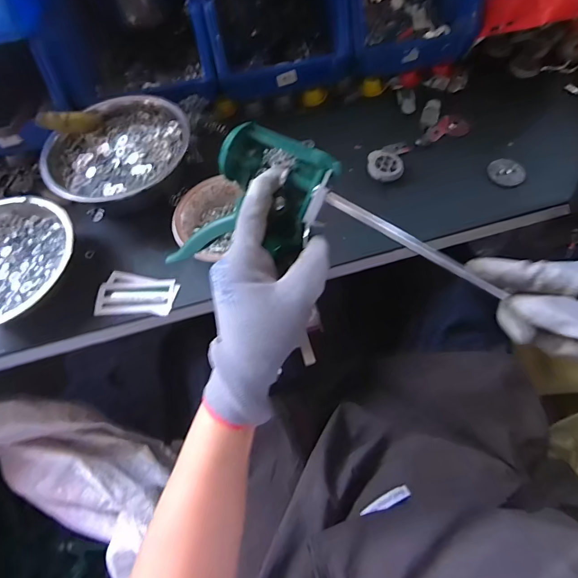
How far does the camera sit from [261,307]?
9.49 inches

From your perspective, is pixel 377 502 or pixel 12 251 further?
pixel 12 251

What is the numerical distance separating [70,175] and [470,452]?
0.595 metres

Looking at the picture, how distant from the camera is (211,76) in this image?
1.585ft

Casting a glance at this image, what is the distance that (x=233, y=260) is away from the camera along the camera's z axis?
0.242m

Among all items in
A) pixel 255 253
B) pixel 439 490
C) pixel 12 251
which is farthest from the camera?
pixel 12 251

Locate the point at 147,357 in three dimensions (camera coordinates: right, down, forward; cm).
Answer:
(-36.6, 16.4, 95.4)

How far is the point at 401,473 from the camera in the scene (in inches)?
17.12

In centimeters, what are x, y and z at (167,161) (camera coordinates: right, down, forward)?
(-15.8, -16.9, 44.5)

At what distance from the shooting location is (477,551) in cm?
28.3

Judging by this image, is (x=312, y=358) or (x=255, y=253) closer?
(x=255, y=253)

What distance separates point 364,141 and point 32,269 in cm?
47.8

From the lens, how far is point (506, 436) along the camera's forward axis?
1.467ft

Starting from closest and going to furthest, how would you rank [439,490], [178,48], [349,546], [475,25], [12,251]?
[349,546] → [439,490] → [12,251] → [475,25] → [178,48]

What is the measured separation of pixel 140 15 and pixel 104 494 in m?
0.708

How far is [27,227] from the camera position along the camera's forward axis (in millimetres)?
456

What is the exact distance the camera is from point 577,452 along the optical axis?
76.0cm

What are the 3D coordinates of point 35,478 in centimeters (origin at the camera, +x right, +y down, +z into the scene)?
(-33.1, 24.0, 50.3)

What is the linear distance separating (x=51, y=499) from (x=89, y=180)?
0.414 metres

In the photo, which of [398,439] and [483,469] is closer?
[483,469]

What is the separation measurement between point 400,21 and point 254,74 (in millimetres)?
289

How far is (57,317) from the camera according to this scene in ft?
1.433

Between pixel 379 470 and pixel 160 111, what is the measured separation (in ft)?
1.817
